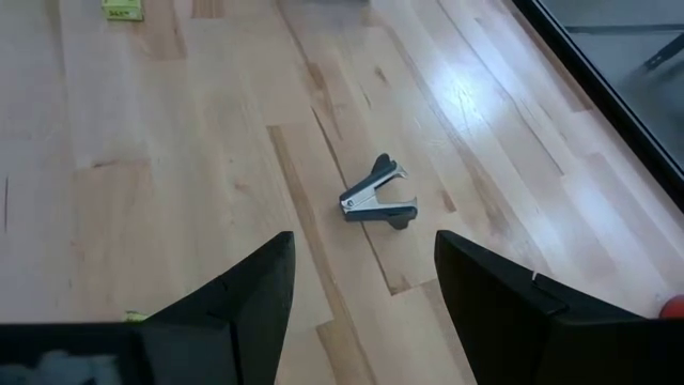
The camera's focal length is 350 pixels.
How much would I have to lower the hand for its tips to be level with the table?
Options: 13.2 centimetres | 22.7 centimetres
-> 13.2 centimetres
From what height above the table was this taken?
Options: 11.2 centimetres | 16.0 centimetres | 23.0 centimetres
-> 23.0 centimetres
